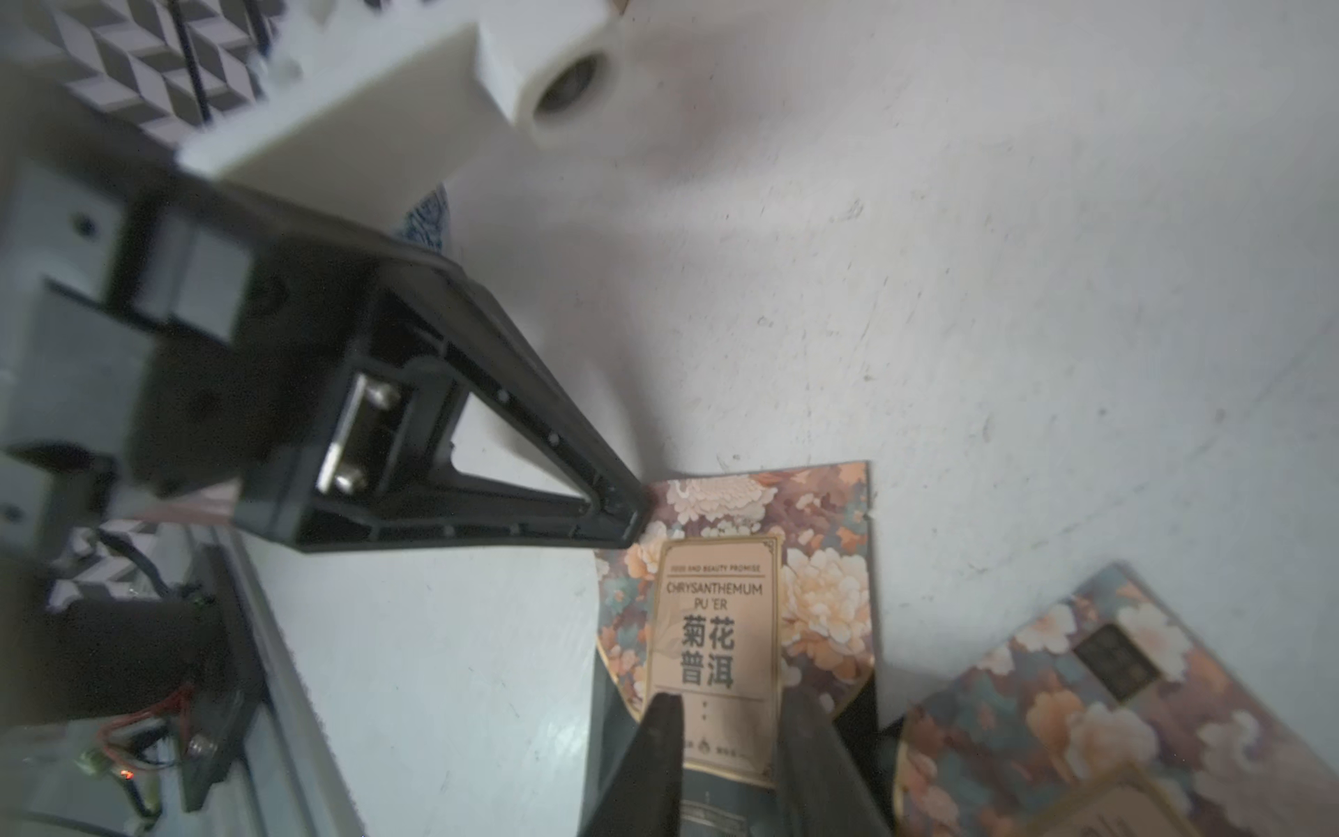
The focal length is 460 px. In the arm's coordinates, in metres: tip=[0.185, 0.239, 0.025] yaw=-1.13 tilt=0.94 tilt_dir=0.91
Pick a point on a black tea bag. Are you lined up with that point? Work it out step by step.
Black tea bag: at (731, 616)
Where the gripper would land if it went straight down: (739, 694)
Offset right in the picture ≈ -0.002 m
Offset up in the picture ≈ 0.015 m
Picture right, in the arm's axes = (cos(yaw), sin(yaw)) = (cos(-1.13), sin(-1.13)) = (0.427, -0.904)
Picture up, in the arm's axes = (-sin(yaw), cos(yaw)) = (0.904, 0.427)
Move = offset right × picture right + offset up × picture up = -0.002 × (0.427, -0.904) + 0.015 × (0.904, 0.427) = (0.013, 0.008) m
Target = tip + move = (0.185, 0.239) + (0.013, 0.008) = (0.198, 0.247) m
Distance to move = √(0.013² + 0.008²) = 0.015 m
Lined up (within 0.02 m)? 0.015 < 0.02, so yes
